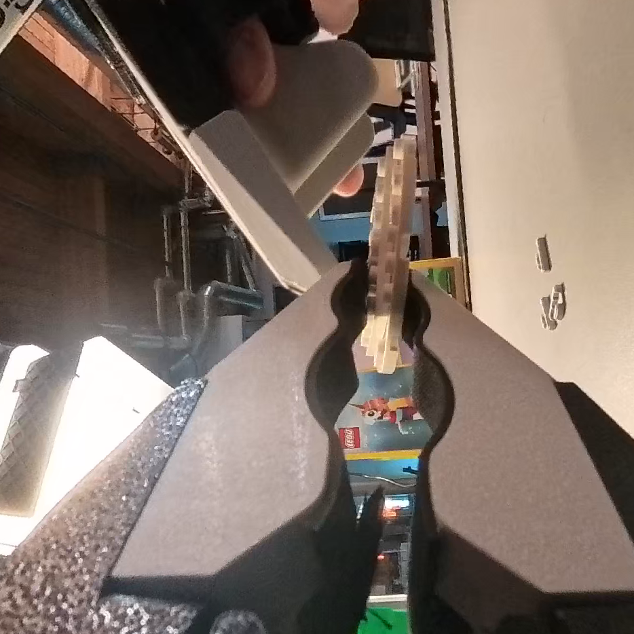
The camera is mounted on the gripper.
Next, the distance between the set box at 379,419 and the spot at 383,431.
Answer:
0.5 inches.
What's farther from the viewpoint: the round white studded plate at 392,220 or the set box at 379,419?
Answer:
The set box.
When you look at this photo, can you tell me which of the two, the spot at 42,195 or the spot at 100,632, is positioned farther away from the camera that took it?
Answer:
The spot at 42,195.
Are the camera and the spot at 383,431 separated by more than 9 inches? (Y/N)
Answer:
Y.
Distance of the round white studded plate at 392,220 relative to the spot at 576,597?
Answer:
3.2 inches.
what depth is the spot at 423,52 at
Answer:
82.7 inches.
